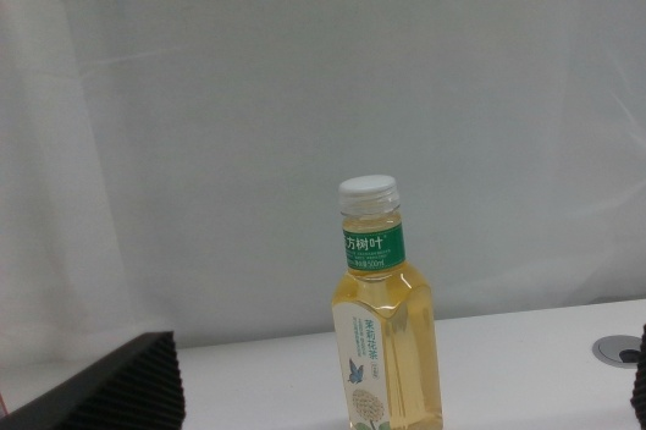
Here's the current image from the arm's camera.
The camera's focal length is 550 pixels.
Along the tool's pointing axis, how far past the tip is the tea bottle located at <385, 365> (mm)? Roughly is fine. Tell me briefly.
Approximately 208 millimeters.
How far left or right of the fingertips is the tea bottle located at <385, 365> (mm)? Roughly is fine. Tell me briefly.
9 millimeters to the left, approximately.
